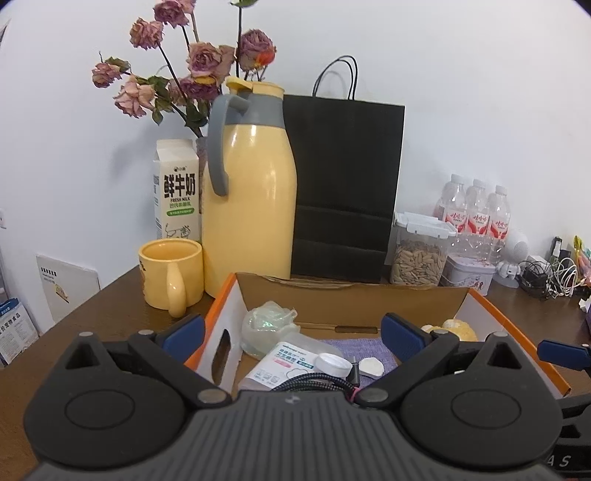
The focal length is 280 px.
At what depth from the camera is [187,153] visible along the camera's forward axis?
43.9 cm

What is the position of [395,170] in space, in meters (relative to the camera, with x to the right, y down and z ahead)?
(0.172, -0.131, 0.436)

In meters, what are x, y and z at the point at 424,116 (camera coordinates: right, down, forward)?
(0.283, -0.282, 0.500)

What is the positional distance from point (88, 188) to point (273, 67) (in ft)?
2.065

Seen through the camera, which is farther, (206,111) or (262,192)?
(206,111)

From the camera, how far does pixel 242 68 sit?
0.364 meters

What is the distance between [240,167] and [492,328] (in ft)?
1.230

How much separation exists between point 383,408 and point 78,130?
0.956 m

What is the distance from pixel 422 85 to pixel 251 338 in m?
0.587

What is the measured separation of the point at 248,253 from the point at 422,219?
33.7cm

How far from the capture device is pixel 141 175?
61.8 centimetres

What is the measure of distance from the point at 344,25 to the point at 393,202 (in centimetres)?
41.2

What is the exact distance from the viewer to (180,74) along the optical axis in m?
0.526

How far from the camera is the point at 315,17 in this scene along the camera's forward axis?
0.456 metres

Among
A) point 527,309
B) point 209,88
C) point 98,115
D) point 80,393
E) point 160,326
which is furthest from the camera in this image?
point 98,115

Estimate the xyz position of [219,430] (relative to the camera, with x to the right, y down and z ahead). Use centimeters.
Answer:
(-1.5, 3.8, 4.7)

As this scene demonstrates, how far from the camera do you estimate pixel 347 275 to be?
50.6cm

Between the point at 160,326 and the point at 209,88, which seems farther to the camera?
the point at 209,88

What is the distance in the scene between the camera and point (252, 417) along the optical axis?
0.051 meters

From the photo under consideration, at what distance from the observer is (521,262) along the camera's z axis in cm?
51.0

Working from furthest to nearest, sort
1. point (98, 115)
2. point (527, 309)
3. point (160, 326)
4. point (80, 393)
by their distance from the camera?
point (98, 115), point (527, 309), point (160, 326), point (80, 393)

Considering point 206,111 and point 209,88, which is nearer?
point 209,88

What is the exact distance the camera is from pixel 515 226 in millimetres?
537
